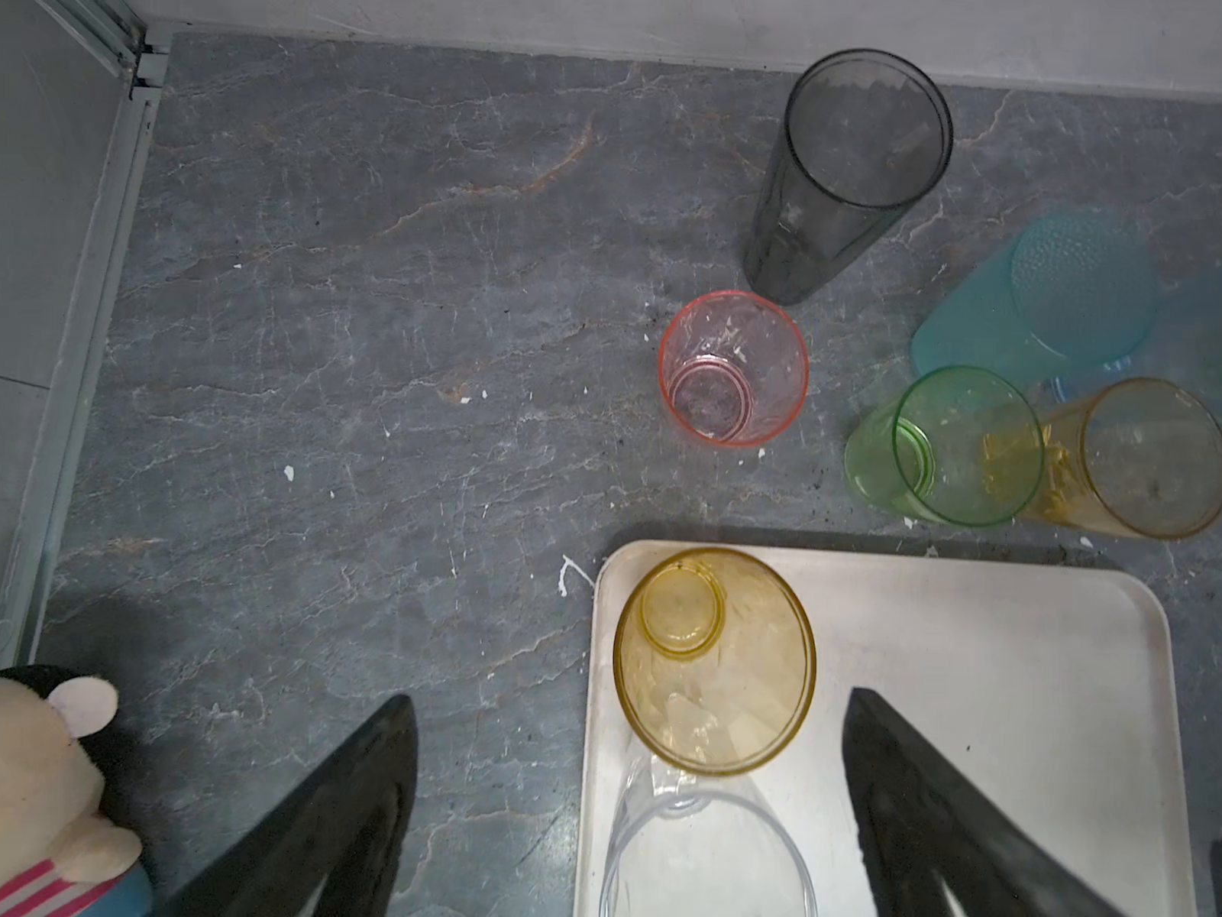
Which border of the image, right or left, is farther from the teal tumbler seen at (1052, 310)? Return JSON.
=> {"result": "left"}
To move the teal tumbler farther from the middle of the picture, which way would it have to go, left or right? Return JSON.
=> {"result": "right"}
